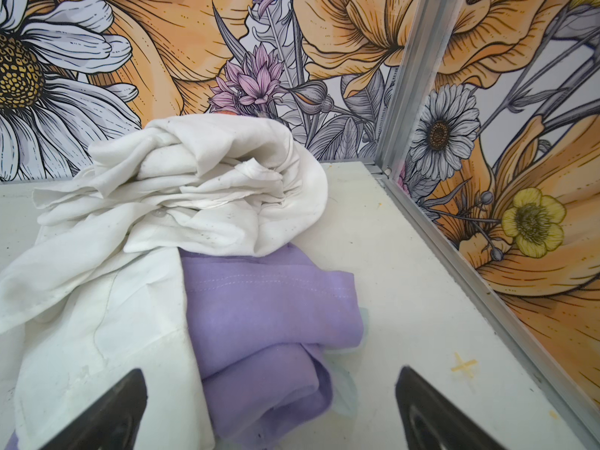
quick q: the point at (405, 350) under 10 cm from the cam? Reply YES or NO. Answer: NO
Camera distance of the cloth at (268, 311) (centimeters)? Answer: about 15.6 cm
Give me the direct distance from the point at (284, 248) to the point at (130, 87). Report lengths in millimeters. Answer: about 320 mm
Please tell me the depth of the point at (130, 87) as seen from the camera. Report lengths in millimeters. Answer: about 338 mm
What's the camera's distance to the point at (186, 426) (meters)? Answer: about 0.108 m
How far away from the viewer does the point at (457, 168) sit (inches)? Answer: about 14.6 in
